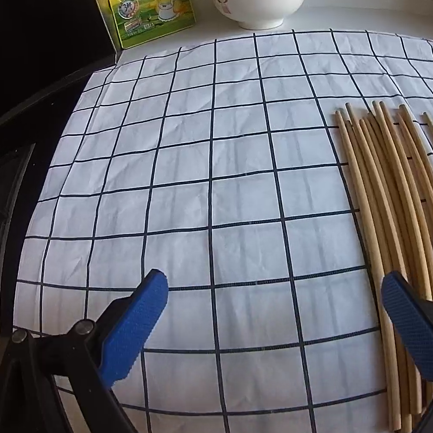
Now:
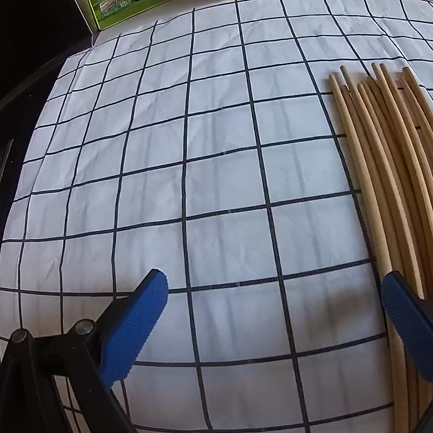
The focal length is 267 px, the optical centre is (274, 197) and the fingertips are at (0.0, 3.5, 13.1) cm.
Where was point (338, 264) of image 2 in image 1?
[339, 268]
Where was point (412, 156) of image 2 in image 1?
[403, 183]
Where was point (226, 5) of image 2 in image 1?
[245, 38]
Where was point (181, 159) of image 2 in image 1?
[208, 177]
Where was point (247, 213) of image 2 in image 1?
[265, 225]
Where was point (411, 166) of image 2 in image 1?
[401, 190]
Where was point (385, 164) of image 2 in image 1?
[380, 188]
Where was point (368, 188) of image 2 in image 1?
[365, 207]
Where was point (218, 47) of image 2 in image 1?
[238, 78]
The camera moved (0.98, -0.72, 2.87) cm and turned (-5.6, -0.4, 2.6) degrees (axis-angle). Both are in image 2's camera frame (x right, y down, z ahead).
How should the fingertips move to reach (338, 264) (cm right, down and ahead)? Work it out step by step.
In image 1: (339, 268)
Lens distortion: small
With the camera's turn undone = (339, 268) rotated by (5.6, 0.4, -2.6) degrees = (342, 238)
Parallax in y = 238 - 264 = -26 px
Pixels from centre = 238 - 197 = 41 px
Depth = (focal length × move down - pixels from centre × move ahead) / parallax = (267 × (-0.72) - 41 × 2.87) / (-26) = (-192.24 - 117.67) / (-26) = -309.91 / (-26) = 11.9 cm
Right of the camera ≈ 3.0 cm
Down from the camera ≈ 3.1 cm
Offset = (right, down, depth) - fingertips = (3.0, 3.1, 11.9) - (0.0, 3.5, 13.1) = (3.0, -0.4, -1.2) cm
Would closing now pinch that exact spot? maybe
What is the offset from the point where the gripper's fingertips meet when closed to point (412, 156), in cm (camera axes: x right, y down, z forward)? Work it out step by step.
In image 1: (403, 183)
Lens distortion: too large to triangulate
Estimated depth ≈ 13.7 cm
Right of the camera ≈ 7.9 cm
Down from the camera ≈ -2.3 cm
Offset = (right, down, depth) - fingertips = (7.9, -2.3, 13.7) - (0.0, 3.5, 13.1) = (7.9, -5.8, 0.6) cm
Would closing now pinch that exact spot? no
